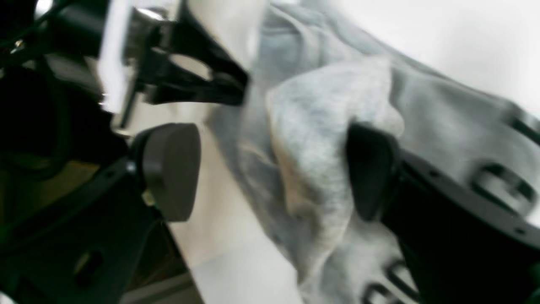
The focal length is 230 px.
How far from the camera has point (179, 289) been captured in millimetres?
283
